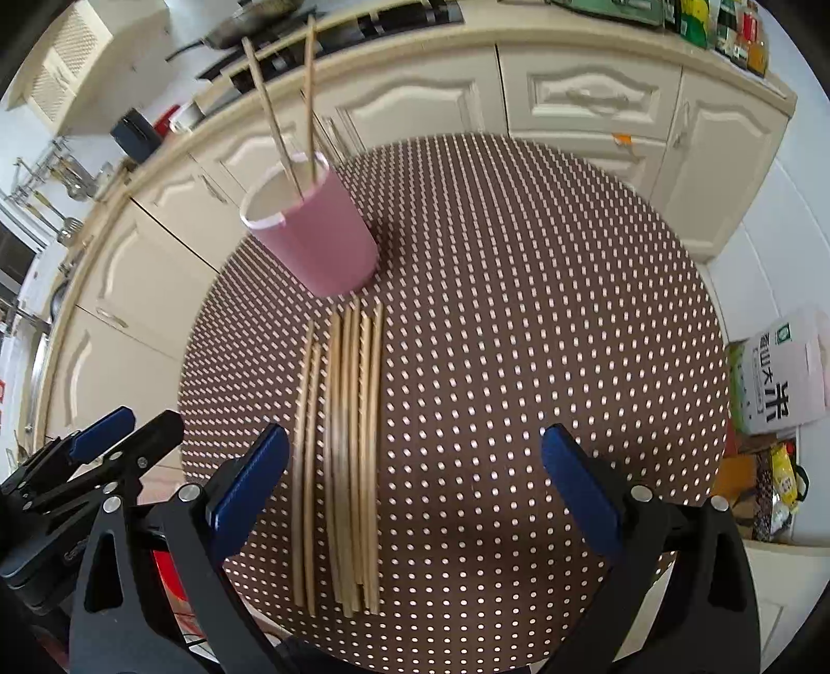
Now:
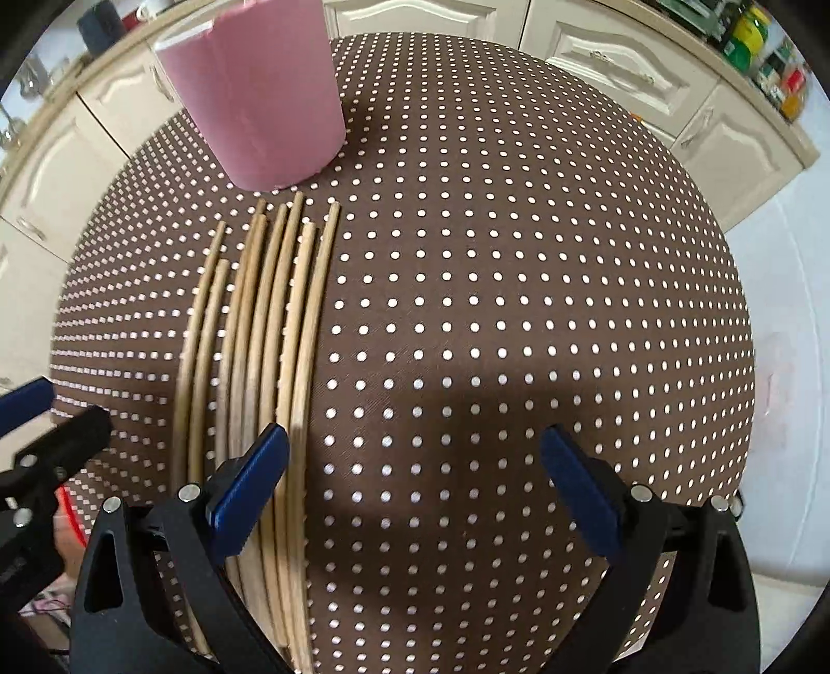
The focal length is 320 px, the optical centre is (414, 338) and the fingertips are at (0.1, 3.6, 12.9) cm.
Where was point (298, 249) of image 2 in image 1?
[362, 336]
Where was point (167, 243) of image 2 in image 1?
[272, 337]
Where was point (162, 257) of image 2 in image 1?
[270, 348]
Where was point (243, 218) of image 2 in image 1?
[324, 316]
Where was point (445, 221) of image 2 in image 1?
[461, 305]
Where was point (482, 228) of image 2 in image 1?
[491, 307]
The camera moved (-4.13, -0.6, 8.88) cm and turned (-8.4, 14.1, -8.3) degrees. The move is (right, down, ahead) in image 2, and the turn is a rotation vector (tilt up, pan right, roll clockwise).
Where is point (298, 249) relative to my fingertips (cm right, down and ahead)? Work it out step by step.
Same point in image 1: (362, 336)
Lens distortion: too large to triangulate
Estimated depth ≈ 13.9 cm
Right of the camera ≈ -5.4 cm
Down from the camera ≈ -4.2 cm
From the fingertips = (right, down, depth) - fingertips = (-5.4, -4.2, 13.9) - (0.1, 3.6, 12.9) = (-5.5, -7.8, 1.0) cm
Between the fingers? no
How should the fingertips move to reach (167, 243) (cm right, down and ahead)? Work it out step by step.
Same point in image 1: (272, 337)
Lens distortion: too large to triangulate
Estimated depth ≈ 14.2 cm
Right of the camera ≈ -14.7 cm
Down from the camera ≈ -5.7 cm
From the fingertips = (right, down, depth) - fingertips = (-14.7, -5.7, 14.2) - (0.1, 3.6, 12.9) = (-14.8, -9.3, 1.3) cm
Between the fingers? no
